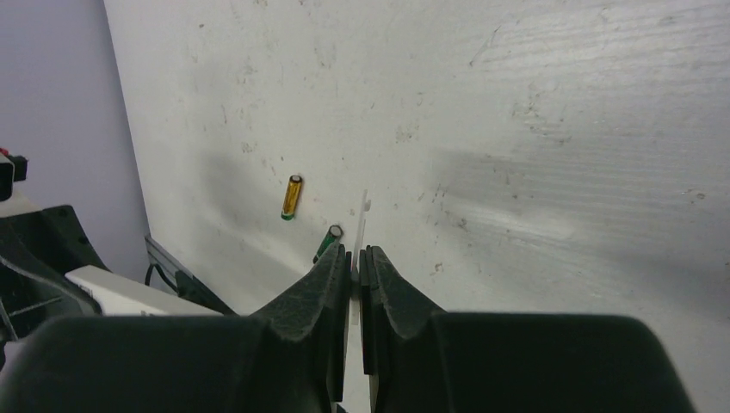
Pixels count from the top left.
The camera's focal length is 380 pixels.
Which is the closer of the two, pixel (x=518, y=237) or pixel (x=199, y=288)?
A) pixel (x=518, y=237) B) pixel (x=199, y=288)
A)
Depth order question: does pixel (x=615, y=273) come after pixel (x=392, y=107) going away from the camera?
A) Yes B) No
B)
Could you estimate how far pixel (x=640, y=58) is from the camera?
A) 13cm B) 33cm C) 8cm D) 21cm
A)
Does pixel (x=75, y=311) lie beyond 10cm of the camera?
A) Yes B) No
A)
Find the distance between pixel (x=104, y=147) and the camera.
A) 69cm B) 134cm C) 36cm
A)
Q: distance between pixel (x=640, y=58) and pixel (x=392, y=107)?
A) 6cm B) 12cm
B)
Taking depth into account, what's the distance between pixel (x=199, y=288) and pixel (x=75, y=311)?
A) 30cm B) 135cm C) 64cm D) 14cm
A)
